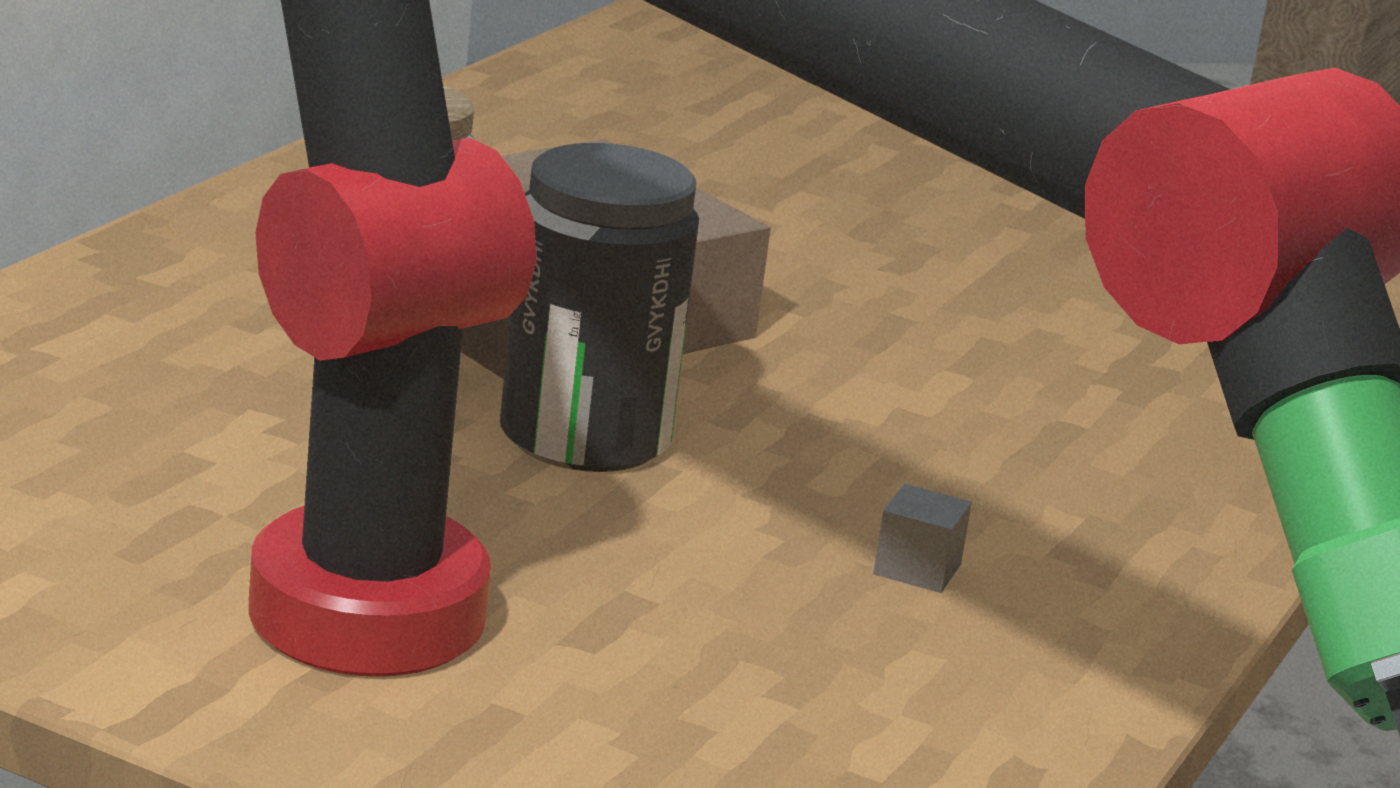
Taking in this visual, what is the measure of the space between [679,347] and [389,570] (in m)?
0.245

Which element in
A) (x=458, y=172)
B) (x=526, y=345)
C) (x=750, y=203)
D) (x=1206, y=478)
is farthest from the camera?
(x=750, y=203)

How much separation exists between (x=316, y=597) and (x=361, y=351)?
0.360 ft

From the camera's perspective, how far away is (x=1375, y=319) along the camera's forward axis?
35.04 inches

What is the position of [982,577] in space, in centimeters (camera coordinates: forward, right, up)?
(133.4, 12.9, -8.4)

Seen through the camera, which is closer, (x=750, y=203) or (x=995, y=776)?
(x=995, y=776)

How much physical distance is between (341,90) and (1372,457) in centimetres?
44.4

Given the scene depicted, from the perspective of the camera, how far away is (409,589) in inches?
46.77

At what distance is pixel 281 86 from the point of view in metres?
1.987

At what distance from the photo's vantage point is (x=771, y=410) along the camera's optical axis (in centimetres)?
147.4

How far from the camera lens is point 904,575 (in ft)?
4.325

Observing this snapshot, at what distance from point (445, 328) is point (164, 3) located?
2.467 ft

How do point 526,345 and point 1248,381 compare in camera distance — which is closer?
point 1248,381

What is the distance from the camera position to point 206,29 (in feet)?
6.188

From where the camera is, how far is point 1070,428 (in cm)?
149.7

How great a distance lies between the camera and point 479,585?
1.205 meters

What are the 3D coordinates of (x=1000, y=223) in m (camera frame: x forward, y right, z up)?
(1.761, 0.182, 0.103)
